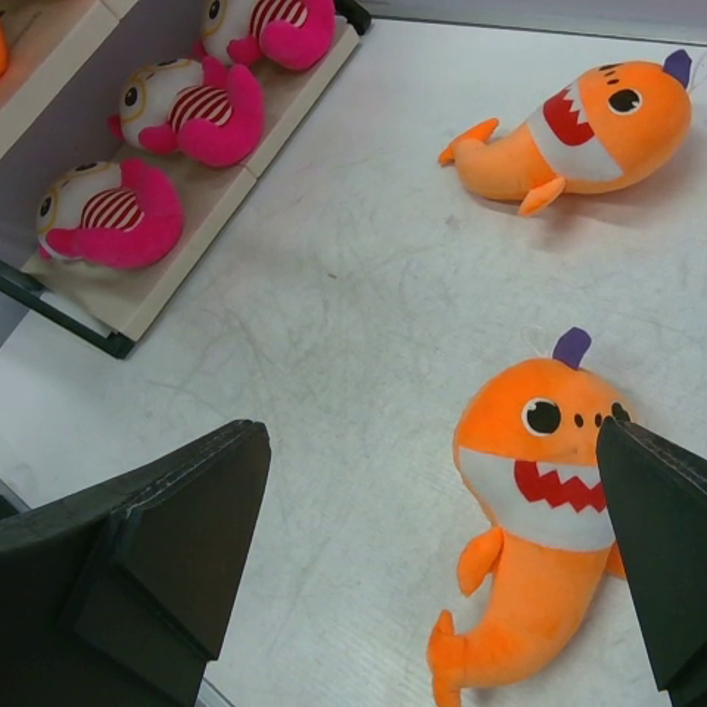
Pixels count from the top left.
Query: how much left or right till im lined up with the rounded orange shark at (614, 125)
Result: 0.140 meters to the right
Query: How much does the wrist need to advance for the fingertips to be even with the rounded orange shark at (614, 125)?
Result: 0.329 meters
